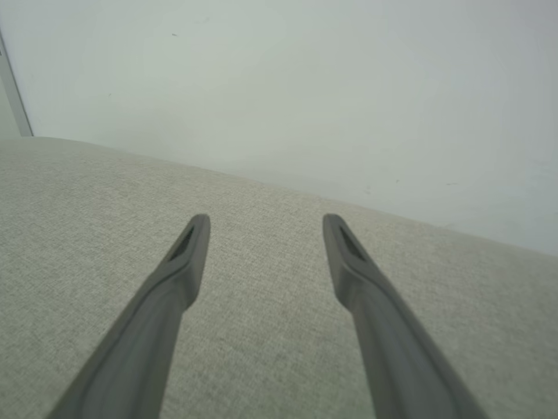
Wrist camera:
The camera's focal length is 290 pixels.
est. distance point (475, 320) to point (372, 364) (centimetres): 13
greater camera distance (point (219, 348), point (227, 287)): point (227, 287)
point (475, 320) to point (372, 364) depth separation (centimetres): 9
point (450, 66) distance from lens (centimetres): 36
camera-to-point (400, 275) distance (centimetres): 19
point (319, 347) camera distance (centimetres): 14
spatial distance point (319, 347) to point (227, 287) (centimetres): 6
straight-line distance point (219, 348) to point (400, 275) (centimetres): 12
